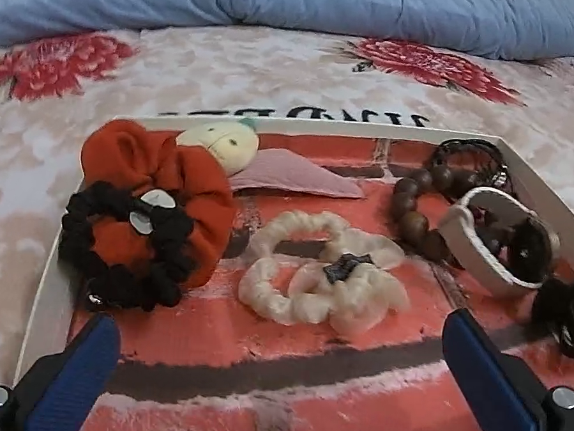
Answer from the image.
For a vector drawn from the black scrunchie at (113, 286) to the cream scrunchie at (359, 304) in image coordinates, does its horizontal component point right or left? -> right
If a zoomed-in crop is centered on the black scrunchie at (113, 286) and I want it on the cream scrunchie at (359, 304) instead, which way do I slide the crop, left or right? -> right
